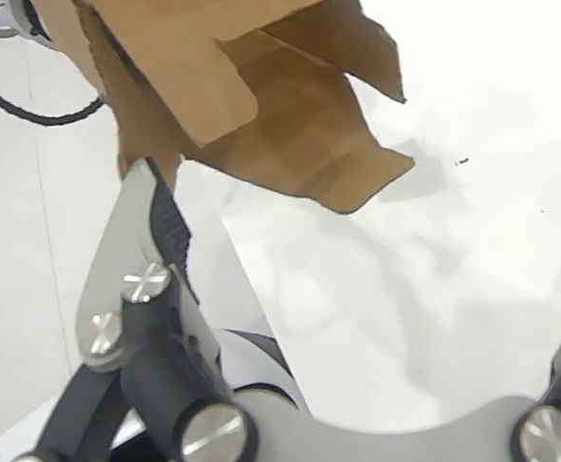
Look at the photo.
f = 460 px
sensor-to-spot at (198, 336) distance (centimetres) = 9
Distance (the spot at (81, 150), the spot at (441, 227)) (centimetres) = 137
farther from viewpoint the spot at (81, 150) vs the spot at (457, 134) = spot at (81, 150)
